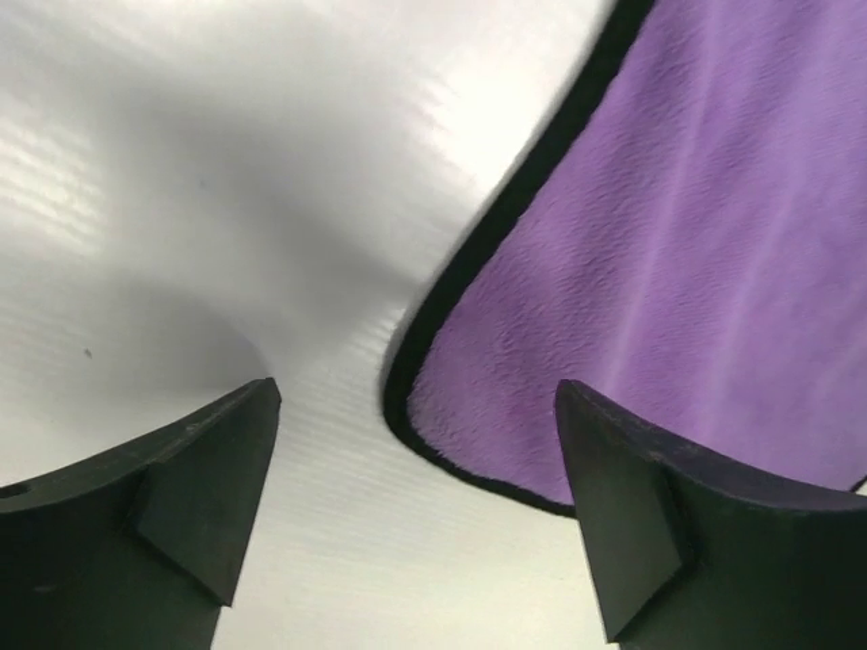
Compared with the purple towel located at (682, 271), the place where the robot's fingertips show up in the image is lower.
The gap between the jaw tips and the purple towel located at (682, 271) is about 10.4 centimetres.
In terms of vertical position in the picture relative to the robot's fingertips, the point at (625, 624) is further down.
